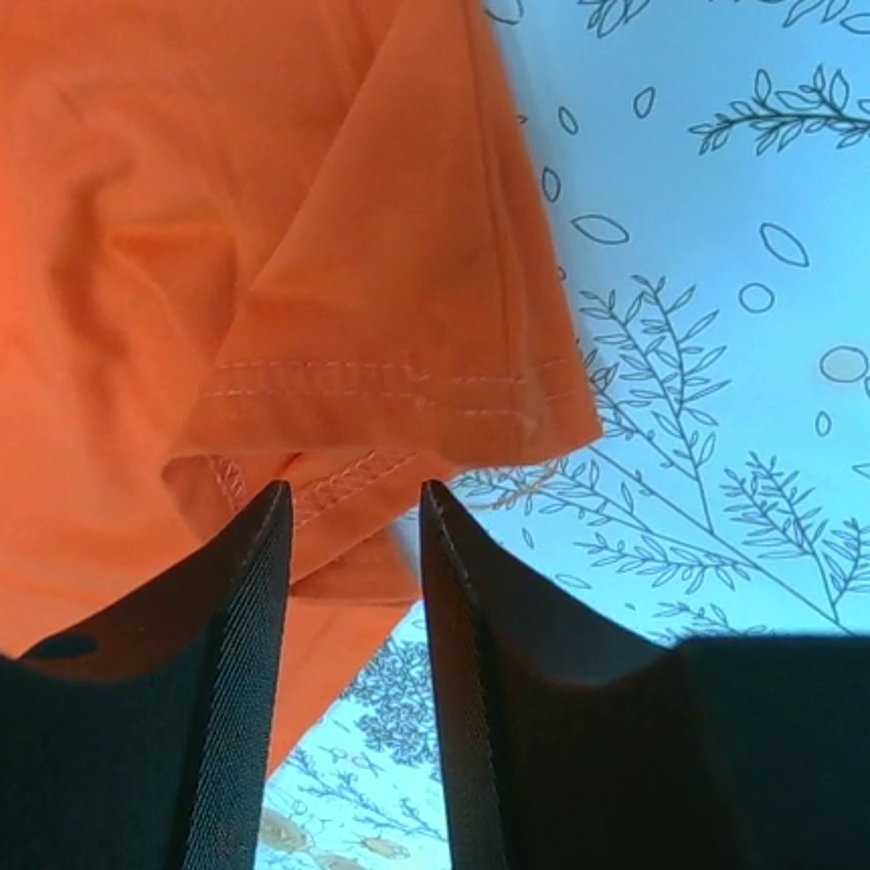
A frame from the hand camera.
how far left-right is the orange cloth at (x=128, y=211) relative to the hand
Measure in meters. Use signs: + is right.

-0.050

Please report the distance between the lens and the orange cloth. Measure in meters.

0.174

